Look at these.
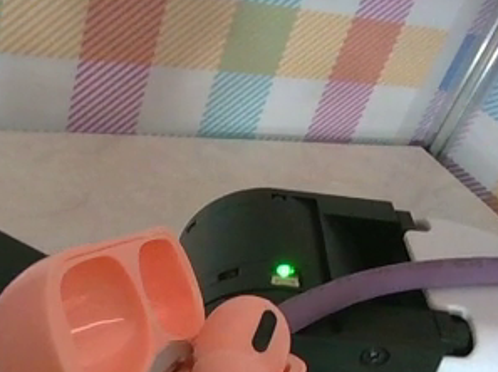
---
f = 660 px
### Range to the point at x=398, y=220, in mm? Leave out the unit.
196

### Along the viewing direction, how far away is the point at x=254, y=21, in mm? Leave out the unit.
809

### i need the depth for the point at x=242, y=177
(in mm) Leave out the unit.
788

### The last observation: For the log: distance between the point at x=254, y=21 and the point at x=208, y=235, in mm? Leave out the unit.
651

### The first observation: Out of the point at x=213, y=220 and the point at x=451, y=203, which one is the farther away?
point at x=451, y=203

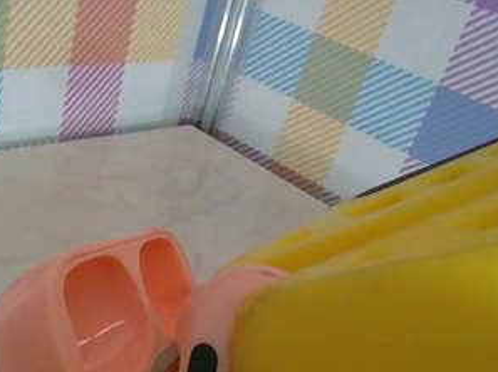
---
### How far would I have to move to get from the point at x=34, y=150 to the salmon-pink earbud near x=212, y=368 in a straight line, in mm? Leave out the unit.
691

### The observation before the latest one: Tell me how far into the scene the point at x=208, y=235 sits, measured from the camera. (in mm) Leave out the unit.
192

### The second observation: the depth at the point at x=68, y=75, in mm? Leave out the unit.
758

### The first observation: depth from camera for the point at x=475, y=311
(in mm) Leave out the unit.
166

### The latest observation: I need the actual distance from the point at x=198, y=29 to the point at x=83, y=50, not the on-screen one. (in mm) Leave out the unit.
200

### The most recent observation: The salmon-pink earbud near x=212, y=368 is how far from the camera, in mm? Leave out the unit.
69

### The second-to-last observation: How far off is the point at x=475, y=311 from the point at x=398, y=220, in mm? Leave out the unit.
39

